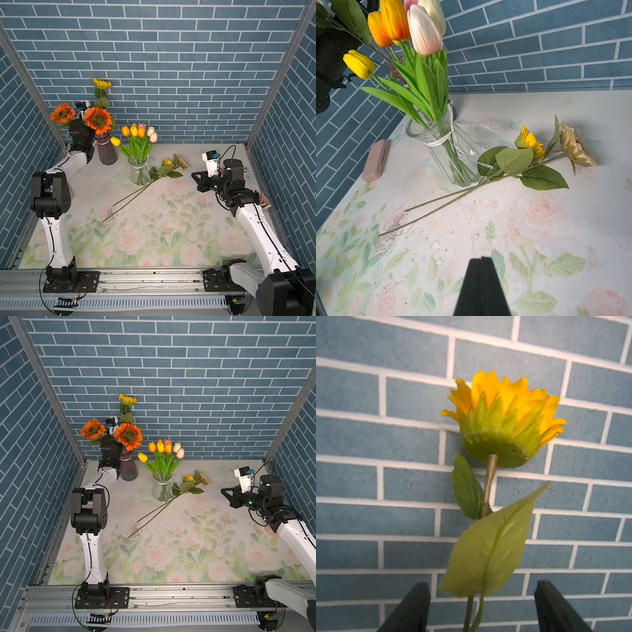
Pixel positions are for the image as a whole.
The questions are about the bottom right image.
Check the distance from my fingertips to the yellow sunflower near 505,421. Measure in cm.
9.1 cm.

